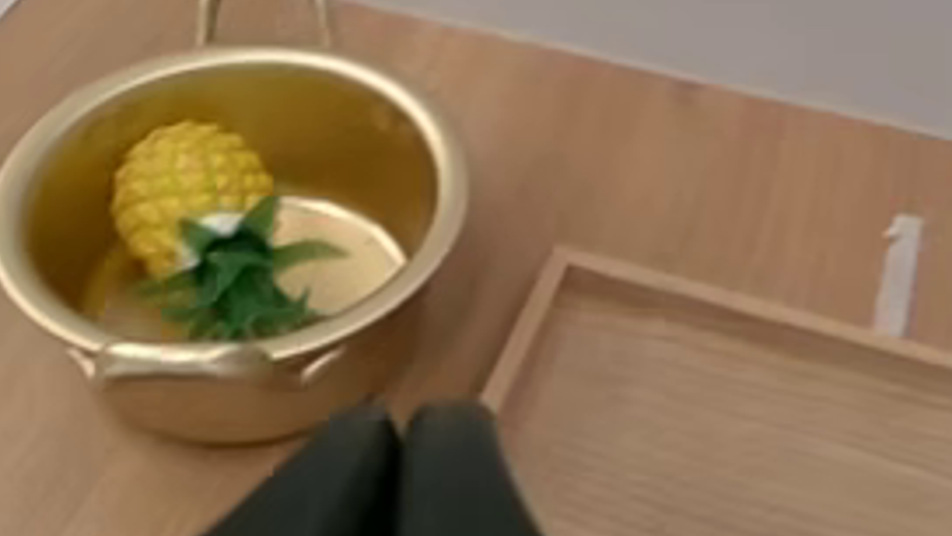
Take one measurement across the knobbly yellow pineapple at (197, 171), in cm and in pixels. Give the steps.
Actual size ~ 5.7 cm
Opposite edges: (121, 235), (240, 137)
Size in the image = sqrt((240 - 121)**2 + (235 - 137)**2) = 154 px
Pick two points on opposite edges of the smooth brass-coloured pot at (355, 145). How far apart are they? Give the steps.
Actual size ~ 15.3 cm
Opposite edges: (85, 372), (394, 82)
Size in the image = sqrt((394 - 85)**2 + (372 - 82)**2) = 424 px
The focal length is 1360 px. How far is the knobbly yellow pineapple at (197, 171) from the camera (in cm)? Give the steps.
Distance = focal length * actual size / size in the image = 1360 * 5.7 / 154 = 50.3 cm
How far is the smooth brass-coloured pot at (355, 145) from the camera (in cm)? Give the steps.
Distance = focal length * actual size / size in the image = 1360 * 15.3 / 424 = 49.1 cm
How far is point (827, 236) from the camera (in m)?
0.589
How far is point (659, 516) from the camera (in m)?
0.477
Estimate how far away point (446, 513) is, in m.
0.096
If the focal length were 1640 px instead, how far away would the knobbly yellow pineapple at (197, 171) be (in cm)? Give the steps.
Distance = focal length * actual size / size in the image = 1640 * 5.7 / 154 = 60.7 cm
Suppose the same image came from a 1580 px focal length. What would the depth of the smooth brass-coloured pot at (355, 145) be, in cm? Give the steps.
Distance = focal length * actual size / size in the image = 1580 * 15.3 / 424 = 57.0 cm
